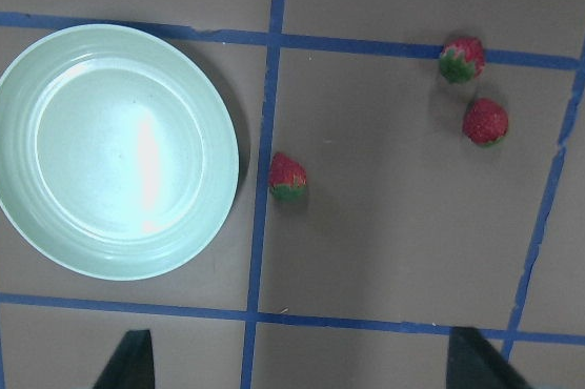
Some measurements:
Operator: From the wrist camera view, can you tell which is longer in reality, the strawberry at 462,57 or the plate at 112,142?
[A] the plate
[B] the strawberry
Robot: [A]
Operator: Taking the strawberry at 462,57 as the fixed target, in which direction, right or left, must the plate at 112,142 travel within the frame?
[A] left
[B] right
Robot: [B]
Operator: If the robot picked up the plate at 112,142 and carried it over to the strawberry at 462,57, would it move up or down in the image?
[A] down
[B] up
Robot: [B]
